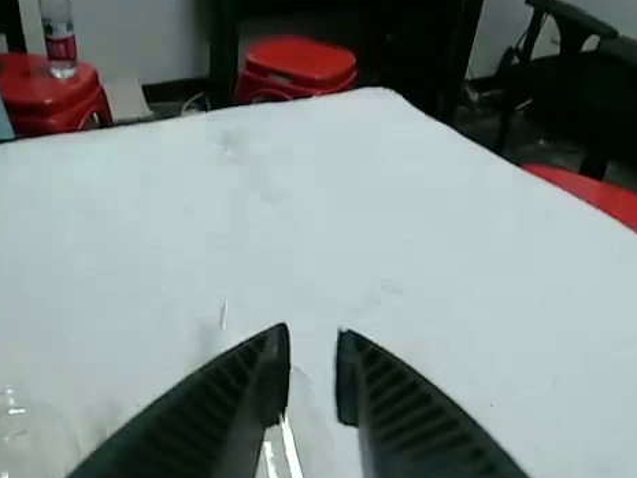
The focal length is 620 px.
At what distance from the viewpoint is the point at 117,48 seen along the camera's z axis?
6.954 feet

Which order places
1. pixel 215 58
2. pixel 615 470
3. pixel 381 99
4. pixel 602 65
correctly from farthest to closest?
pixel 215 58 > pixel 602 65 > pixel 381 99 > pixel 615 470

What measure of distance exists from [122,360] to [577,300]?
25.6 cm

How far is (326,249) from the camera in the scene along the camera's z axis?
0.378 metres

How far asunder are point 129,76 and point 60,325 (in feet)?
6.698

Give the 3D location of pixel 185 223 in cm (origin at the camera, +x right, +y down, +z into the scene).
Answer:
(-8.3, -0.9, 38.5)

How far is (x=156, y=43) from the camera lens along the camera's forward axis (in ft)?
7.123

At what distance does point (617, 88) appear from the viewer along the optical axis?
4.884ft

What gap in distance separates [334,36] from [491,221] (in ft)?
6.540

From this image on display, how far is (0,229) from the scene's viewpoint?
1.191 ft

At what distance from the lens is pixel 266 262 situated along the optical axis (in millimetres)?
361

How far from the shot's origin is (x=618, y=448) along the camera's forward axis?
27.6 cm

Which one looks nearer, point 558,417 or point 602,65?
point 558,417

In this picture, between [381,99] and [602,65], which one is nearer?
[381,99]

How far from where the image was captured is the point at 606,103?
55.72 inches

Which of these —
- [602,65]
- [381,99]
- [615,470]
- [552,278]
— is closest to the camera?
[615,470]

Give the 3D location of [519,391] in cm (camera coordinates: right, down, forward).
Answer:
(9.8, 7.4, 29.8)

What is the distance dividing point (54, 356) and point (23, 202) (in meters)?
0.139

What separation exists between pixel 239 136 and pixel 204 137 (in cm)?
2.7

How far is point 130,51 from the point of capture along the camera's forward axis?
2.146 meters

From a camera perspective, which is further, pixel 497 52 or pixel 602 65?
pixel 497 52

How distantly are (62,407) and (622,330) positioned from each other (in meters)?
0.291

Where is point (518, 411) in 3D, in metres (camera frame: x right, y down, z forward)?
(0.094, 0.081, 0.287)
